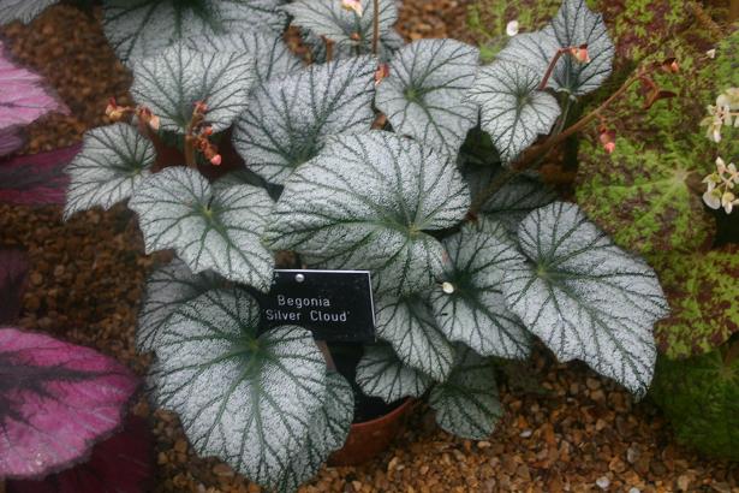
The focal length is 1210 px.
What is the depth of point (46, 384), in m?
0.865
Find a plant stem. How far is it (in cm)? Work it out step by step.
Position in the image: (546, 148)
Endpoints: (468, 213), (643, 73)
Span in the image = sqrt((643 - 468)^2 + (213 - 73)^2) = 224 px
Real span: about 18.2 cm
Depth = focal length * real span / span in the image = 1210 * 18.2 / 224 = 98.3 cm
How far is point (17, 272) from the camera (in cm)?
101.4
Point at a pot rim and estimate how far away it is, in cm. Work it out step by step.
Position in the image: (385, 416)
Endpoints: (352, 428), (415, 399)
Span in the image = sqrt((415 - 352)^2 + (428 - 399)^2) = 69 px
Real span: about 5.7 cm
Depth = focal length * real span / span in the image = 1210 * 5.7 / 69 = 100.0 cm
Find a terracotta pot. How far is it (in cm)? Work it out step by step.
Position in the image: (370, 437)
Endpoints: (329, 464), (412, 403)
Span in the image = sqrt((412 - 329)^2 + (464 - 403)^2) = 103 px
Real span: about 8.7 cm
Depth = focal length * real span / span in the image = 1210 * 8.7 / 103 = 102.2 cm
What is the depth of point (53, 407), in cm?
85.4
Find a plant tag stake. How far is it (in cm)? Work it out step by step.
Position in the image: (322, 304)
Endpoints: (263, 296), (374, 312)
Span in the image = sqrt((374 - 263)^2 + (312 - 296)^2) = 112 px
Real span: about 8.5 cm
Depth = focal length * real span / span in the image = 1210 * 8.5 / 112 = 91.8 cm
